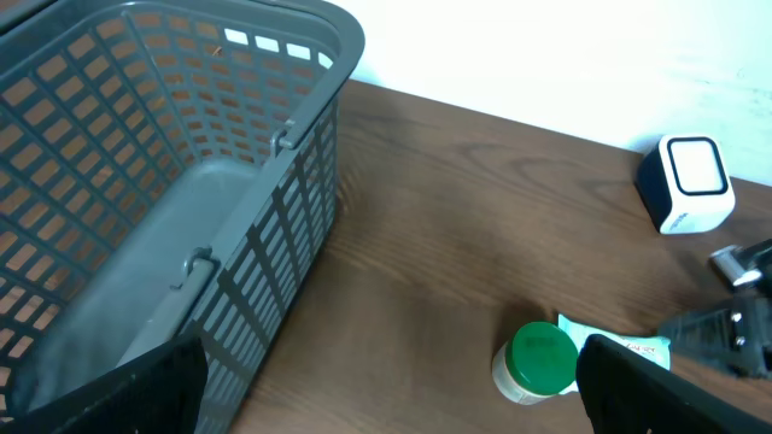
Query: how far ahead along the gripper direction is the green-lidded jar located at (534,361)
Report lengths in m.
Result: 0.204
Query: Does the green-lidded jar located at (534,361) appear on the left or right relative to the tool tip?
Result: right
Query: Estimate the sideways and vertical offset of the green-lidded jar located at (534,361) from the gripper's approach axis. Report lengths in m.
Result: 0.140 right / 0.216 down
